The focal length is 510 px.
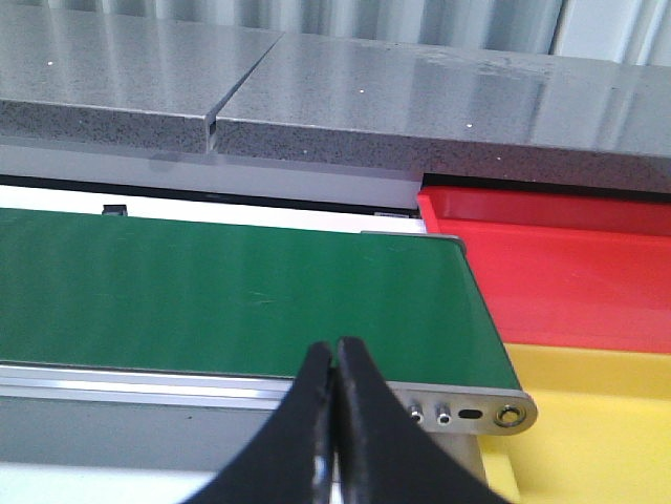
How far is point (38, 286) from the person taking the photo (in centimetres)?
29.7

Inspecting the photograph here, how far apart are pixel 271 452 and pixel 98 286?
26.2 cm

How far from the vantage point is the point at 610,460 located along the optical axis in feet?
0.993

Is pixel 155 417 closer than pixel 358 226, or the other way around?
pixel 155 417

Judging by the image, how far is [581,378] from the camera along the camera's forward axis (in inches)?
13.58

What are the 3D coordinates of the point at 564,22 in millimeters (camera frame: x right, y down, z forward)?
(453, -423, 1017)

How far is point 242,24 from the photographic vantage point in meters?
1.073

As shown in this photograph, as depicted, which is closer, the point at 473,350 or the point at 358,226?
the point at 473,350

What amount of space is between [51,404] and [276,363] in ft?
0.362

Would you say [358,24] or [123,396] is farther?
[358,24]

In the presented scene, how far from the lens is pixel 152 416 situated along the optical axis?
0.850 feet

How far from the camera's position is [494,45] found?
3.471 ft

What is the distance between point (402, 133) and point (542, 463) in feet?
1.049

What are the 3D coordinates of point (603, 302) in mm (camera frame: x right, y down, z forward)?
(231, 54, 443)

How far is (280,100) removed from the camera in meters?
0.583

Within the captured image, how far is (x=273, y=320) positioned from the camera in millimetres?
287

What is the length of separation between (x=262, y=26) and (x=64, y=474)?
0.978m
